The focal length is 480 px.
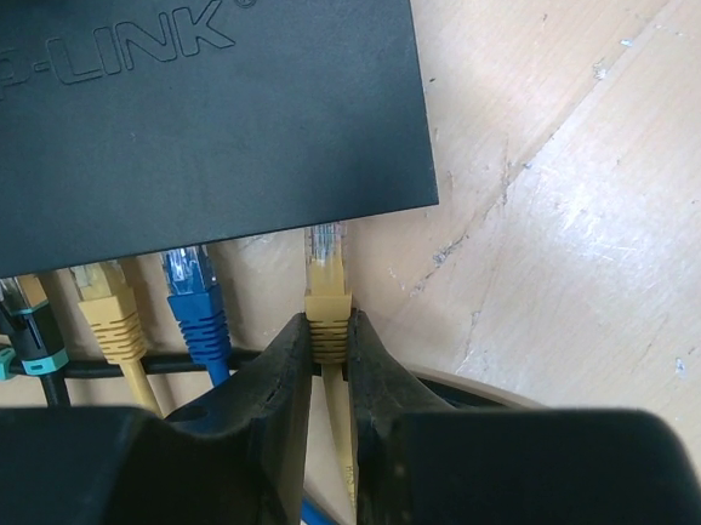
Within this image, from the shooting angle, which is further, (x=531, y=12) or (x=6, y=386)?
(x=6, y=386)

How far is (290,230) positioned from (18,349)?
9.2 centimetres

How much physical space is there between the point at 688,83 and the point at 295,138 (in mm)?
103

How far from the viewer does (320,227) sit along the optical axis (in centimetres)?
13.8

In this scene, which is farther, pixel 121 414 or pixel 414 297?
pixel 414 297

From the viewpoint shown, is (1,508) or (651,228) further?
(651,228)

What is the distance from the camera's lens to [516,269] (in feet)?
0.46

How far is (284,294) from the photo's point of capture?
14.9 cm

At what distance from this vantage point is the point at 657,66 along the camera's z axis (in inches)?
4.84

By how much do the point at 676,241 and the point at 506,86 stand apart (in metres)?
0.07

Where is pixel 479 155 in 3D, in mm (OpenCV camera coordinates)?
(36, -30, 133)

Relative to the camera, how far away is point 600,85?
0.12 m

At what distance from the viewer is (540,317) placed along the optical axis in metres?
0.14

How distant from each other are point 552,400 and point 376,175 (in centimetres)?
9.3

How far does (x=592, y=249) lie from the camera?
13.7cm

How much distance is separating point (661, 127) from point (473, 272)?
6.3 centimetres

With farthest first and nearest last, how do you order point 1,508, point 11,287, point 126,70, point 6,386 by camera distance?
point 6,386, point 11,287, point 126,70, point 1,508

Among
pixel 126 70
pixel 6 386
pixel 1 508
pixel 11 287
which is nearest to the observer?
pixel 1 508

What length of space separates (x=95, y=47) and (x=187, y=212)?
1.76 inches

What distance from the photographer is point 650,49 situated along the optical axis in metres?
0.12

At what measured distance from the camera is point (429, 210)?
0.453 ft

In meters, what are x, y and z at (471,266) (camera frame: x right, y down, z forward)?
(0.035, 0.001, 0.142)

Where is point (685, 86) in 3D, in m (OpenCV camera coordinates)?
(0.087, -0.046, 0.124)
